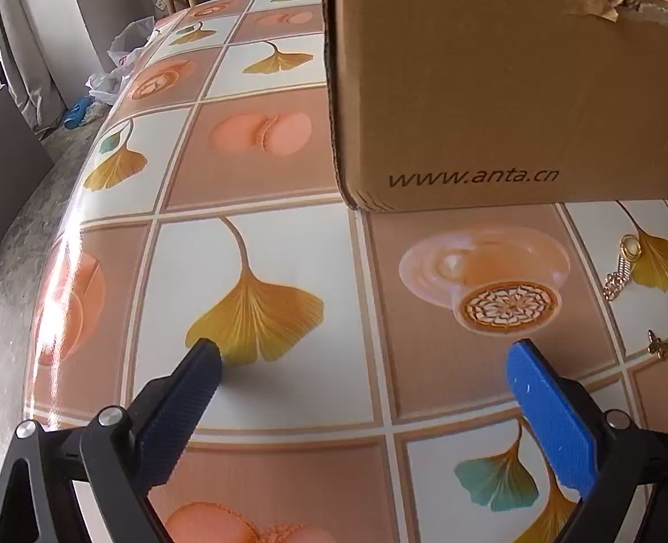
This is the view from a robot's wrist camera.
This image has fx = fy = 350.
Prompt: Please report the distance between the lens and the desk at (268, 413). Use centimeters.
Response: 10.8 centimeters

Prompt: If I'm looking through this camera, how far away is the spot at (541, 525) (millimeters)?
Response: 78 millimeters

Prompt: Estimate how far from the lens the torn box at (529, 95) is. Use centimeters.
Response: 8.9 centimeters

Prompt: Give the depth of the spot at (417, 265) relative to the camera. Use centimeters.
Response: 13.2 centimeters

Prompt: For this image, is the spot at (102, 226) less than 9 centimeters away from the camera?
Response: No

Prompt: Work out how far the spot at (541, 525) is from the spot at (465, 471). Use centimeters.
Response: 3.7 centimeters

